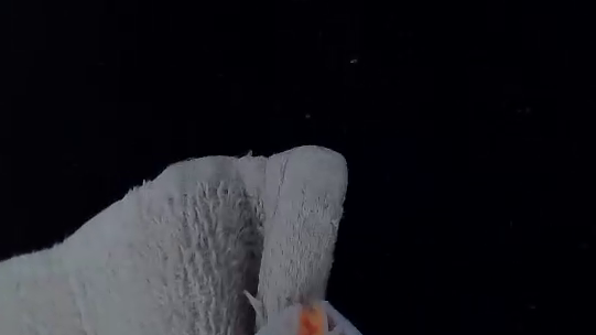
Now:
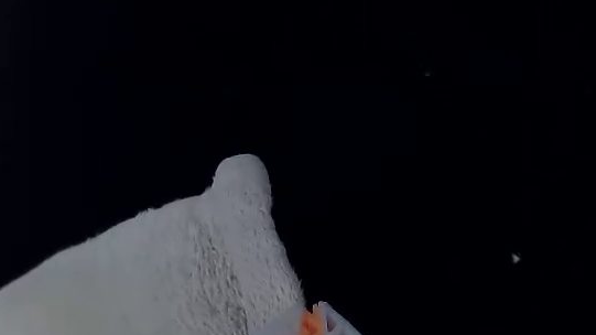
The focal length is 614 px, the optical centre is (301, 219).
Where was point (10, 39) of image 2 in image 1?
out of view
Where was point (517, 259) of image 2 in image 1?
out of view
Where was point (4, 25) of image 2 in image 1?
out of view
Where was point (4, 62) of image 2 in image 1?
out of view
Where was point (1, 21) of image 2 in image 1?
out of view
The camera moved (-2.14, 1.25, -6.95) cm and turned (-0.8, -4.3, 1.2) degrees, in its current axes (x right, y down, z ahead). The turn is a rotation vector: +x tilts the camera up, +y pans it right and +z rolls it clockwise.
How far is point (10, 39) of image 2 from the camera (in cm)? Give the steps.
Same point in image 1: out of view, so can't triangulate
Depth by eye ~ 34.0 cm
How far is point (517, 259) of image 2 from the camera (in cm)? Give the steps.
Same point in image 1: out of view, so can't triangulate
Depth by eye ~ 16.7 cm
